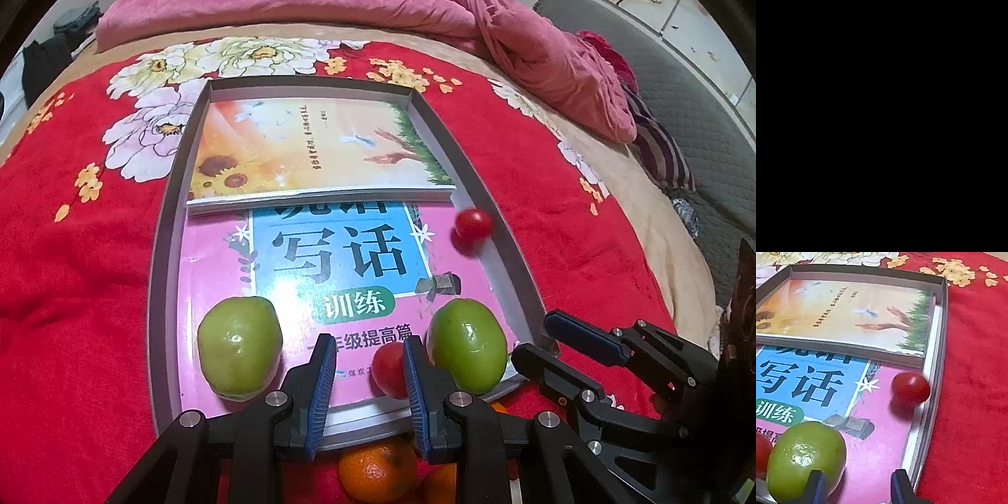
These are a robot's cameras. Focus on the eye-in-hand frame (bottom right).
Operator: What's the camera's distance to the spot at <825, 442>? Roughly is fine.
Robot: I'd say 14 cm.
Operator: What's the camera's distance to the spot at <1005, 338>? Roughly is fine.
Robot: I'd say 26 cm.
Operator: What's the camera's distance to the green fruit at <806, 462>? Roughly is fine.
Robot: I'd say 13 cm.
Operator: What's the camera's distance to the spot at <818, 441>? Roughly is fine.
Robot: I'd say 14 cm.
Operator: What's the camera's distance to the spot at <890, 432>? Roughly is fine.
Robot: I'd say 19 cm.
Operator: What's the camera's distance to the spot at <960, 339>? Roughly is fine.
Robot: I'd say 26 cm.
